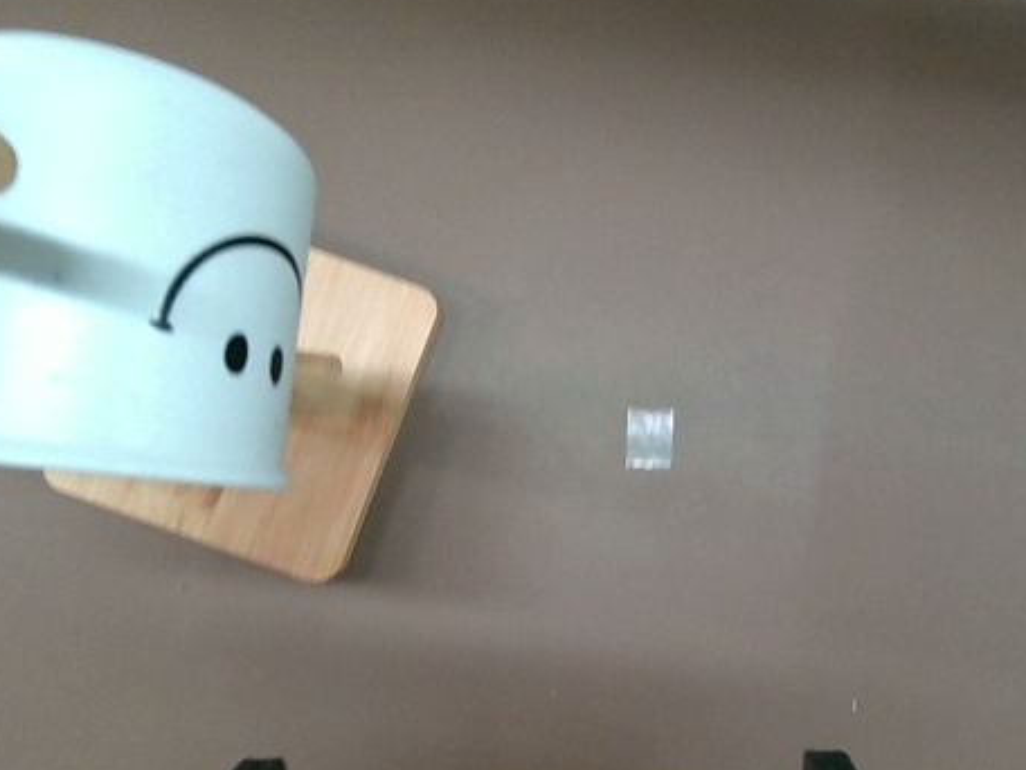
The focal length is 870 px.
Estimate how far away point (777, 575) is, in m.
0.45
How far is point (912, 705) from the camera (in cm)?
45.0
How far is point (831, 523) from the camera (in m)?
0.46
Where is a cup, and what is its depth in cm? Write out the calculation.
Pixel: (88, 266)
Endpoints: (70, 470), (112, 49)
Size in the image = √((112 - 70)² + (470 - 49)²) = 423 px
Actual size ≈ 8.6 cm
Distance from the camera = focal length · actual size / size in the image = 870 · 8.6 / 423 = 17.7 cm
